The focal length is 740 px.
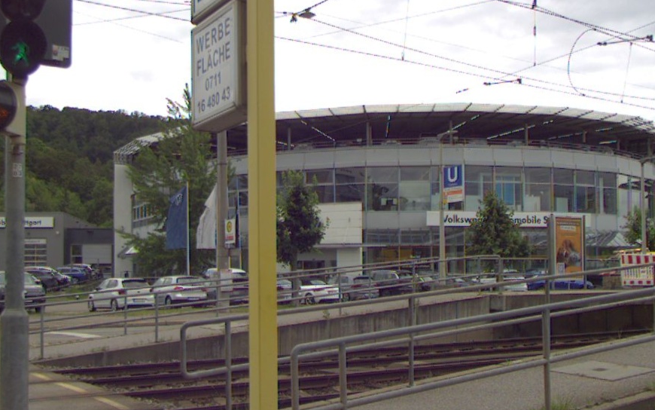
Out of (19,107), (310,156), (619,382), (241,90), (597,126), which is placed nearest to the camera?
(19,107)

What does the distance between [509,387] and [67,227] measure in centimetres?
7449

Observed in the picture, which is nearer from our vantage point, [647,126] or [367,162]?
[367,162]

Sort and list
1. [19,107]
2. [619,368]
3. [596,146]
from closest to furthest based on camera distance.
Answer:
[19,107], [619,368], [596,146]

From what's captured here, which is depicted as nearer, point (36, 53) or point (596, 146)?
point (36, 53)

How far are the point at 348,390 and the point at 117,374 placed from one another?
11.6 ft

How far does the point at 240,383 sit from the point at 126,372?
1.90 m

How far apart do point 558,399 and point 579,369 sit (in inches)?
63.8

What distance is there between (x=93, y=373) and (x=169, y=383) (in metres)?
1.87

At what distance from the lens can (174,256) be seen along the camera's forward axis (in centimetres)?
5394

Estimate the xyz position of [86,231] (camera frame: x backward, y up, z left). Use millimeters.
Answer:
(-75982, -2598, 25348)

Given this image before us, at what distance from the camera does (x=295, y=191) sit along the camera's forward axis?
3285 centimetres

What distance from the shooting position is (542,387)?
245 inches

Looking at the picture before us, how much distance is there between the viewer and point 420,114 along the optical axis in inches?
2278

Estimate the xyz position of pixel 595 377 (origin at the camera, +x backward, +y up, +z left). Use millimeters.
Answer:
(-7469, -1641, -2620)

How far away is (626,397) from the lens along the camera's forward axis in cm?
665

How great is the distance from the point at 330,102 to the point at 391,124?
416 inches

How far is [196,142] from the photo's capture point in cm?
5280

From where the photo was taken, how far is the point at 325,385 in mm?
10066

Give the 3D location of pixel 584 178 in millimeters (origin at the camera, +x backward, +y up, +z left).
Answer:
(-58842, 1902, -19458)

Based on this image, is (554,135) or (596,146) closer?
(596,146)

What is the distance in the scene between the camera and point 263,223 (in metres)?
4.84

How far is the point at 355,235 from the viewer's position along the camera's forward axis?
52.1 meters
